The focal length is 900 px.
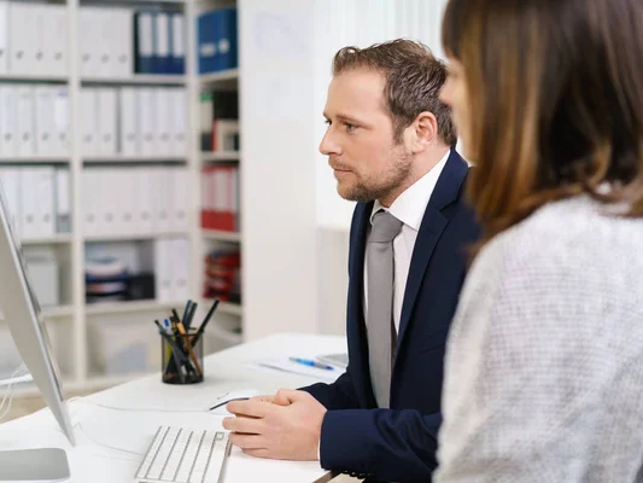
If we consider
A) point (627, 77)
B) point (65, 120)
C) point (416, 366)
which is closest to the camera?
point (627, 77)

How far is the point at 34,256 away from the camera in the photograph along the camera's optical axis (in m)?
4.22

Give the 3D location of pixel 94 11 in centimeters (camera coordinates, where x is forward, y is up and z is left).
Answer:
(399, 102, 100)

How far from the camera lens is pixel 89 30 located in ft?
13.1

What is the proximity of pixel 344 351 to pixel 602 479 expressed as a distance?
4.62 ft

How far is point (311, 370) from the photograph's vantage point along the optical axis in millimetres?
2025

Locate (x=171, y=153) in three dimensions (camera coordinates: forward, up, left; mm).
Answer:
(4177, 405, 693)

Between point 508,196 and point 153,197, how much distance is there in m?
3.50

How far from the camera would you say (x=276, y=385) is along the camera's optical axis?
74.2 inches

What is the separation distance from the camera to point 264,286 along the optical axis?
403 centimetres

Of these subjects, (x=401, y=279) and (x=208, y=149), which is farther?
(x=208, y=149)

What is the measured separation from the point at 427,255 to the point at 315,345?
2.59 ft

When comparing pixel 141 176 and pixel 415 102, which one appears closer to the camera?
pixel 415 102

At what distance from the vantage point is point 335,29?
4.00 meters

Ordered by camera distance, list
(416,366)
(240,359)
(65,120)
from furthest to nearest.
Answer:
(65,120), (240,359), (416,366)

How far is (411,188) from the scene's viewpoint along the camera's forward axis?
67.6 inches

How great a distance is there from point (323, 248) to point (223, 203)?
502 mm

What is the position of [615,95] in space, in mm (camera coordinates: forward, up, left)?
(812, 131, -265)

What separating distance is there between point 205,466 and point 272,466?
103mm

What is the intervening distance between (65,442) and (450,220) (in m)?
0.76

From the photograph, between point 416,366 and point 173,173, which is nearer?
point 416,366

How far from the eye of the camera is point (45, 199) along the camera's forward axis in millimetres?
3973

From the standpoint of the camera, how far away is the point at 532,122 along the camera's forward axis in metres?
0.80
